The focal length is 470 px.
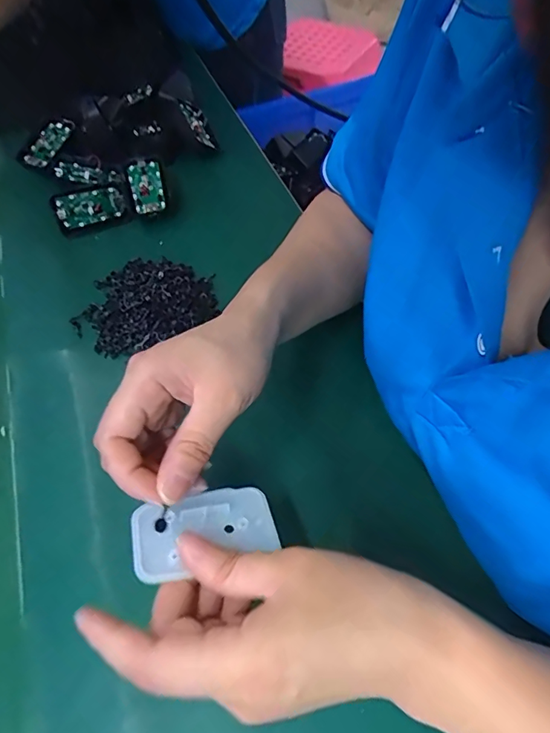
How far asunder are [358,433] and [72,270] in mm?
324

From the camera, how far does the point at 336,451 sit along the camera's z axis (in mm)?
338

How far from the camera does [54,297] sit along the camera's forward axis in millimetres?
451

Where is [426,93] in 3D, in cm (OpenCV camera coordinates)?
(7.1, -12.8, 21.8)

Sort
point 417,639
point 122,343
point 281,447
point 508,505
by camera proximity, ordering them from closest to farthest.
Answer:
1. point 417,639
2. point 508,505
3. point 281,447
4. point 122,343

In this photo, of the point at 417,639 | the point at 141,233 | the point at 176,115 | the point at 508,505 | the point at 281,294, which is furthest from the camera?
the point at 176,115

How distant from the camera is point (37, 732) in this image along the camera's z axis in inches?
9.51

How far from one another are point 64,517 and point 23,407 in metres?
0.095

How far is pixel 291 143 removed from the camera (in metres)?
0.836

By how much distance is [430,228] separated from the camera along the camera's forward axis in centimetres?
21.5

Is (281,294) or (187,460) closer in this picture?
(187,460)

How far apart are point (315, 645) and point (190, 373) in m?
0.129

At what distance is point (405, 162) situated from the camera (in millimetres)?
232

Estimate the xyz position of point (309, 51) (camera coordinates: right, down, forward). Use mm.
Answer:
(91, -835, 1236)

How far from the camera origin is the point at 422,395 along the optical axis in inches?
9.14

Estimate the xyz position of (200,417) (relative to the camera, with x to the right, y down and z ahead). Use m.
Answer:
(-0.037, 0.025, 0.232)

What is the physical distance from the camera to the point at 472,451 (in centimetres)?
21.7

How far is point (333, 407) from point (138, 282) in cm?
20.5

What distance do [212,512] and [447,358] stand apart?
140mm

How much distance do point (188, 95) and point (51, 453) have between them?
0.466 metres

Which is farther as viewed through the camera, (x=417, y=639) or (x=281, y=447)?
(x=281, y=447)

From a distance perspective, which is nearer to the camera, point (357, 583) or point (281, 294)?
point (357, 583)

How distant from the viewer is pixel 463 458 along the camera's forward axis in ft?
0.732
